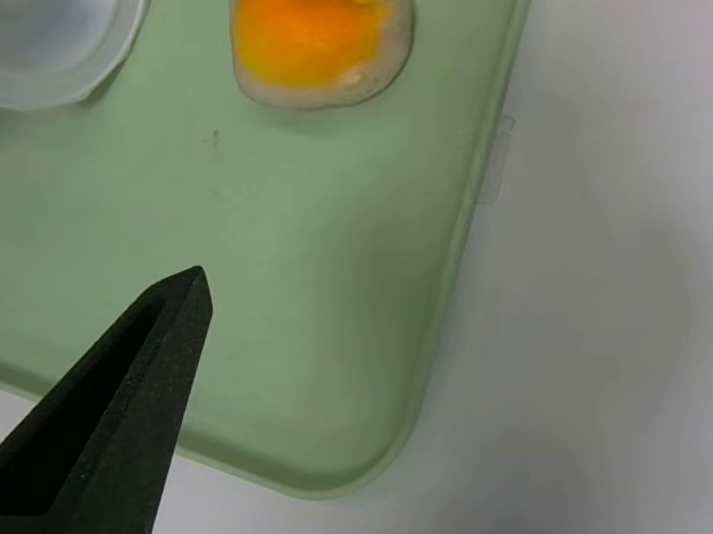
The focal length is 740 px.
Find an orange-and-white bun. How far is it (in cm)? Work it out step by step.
Position in the image: (322, 16)
Endpoints: (231, 23), (412, 23)
Size in the image = 412 − 231 = 181 px
Physical size ≈ 5.8 cm
Distance from the camera = focal length × physical size / size in the image = 740 × 5.8 / 181 = 23.7 cm
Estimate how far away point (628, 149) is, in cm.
23.6
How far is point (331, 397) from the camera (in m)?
0.254
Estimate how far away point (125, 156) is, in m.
0.292
